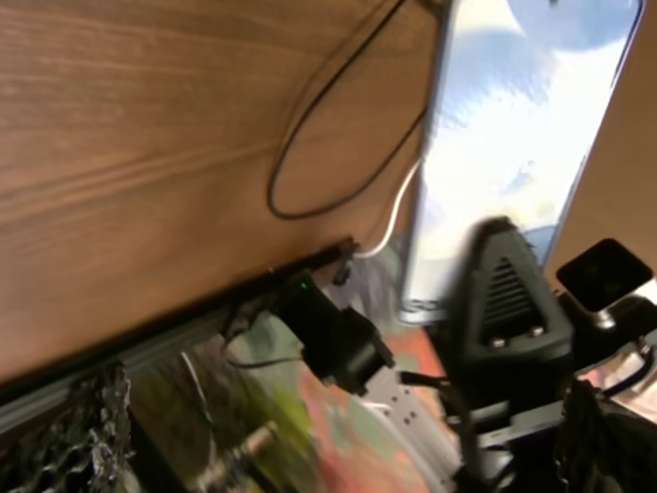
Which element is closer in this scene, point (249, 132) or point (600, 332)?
point (600, 332)

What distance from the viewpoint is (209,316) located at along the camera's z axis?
0.50 m

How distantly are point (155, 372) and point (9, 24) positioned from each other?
36.0 cm

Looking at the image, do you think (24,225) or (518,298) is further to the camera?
(24,225)

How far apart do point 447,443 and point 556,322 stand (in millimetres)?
360

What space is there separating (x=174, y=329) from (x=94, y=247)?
0.546 feet

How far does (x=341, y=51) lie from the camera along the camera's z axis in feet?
1.17

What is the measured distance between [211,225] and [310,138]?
118 mm

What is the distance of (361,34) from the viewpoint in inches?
14.12

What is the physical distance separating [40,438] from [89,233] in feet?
0.87

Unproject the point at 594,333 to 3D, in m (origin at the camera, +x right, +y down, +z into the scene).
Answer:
(0.146, 0.048, 0.242)

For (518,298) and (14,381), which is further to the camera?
(14,381)

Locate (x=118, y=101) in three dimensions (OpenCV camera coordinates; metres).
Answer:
(-0.114, -0.079, 0.252)

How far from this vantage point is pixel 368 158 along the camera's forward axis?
53.4 centimetres

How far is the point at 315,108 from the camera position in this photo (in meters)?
0.39

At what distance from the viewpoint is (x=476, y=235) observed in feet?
0.67

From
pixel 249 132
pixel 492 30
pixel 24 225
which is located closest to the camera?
pixel 492 30

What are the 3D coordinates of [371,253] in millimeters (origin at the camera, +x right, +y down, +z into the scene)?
(74, 12, 786)

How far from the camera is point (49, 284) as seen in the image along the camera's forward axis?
31.5 centimetres

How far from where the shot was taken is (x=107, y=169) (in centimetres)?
28.0

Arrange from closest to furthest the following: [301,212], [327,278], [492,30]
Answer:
[492,30], [301,212], [327,278]

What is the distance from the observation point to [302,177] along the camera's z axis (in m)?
0.46

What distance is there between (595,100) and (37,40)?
0.24 metres
